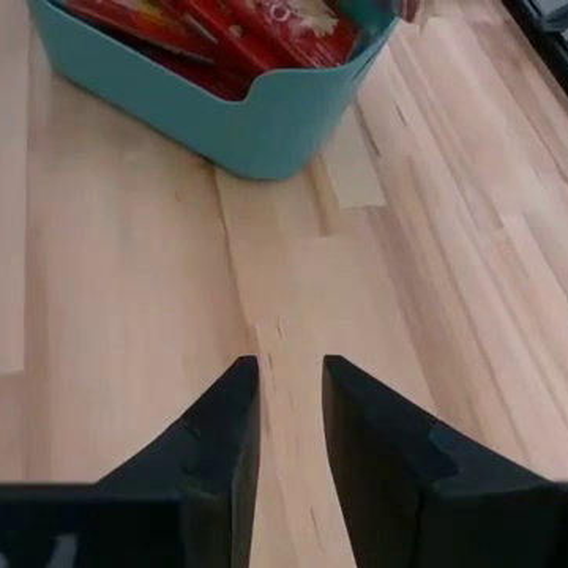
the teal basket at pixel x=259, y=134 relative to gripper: left: 0.2 cm, up: 3.2 cm and forward: 26.4 cm
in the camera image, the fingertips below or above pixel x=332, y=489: above
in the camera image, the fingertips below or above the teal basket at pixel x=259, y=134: below
